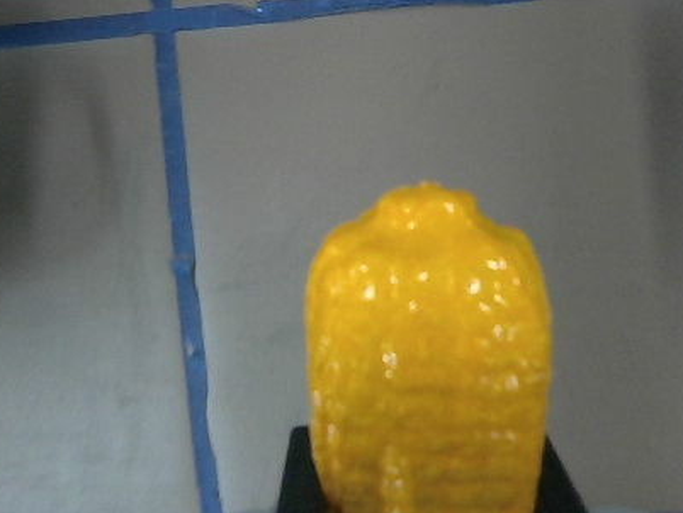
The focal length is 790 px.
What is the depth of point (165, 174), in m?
0.38
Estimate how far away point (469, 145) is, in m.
0.37
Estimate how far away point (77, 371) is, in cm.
39.3
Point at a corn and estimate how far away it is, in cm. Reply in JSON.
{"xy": [428, 315], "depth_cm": 13.2}
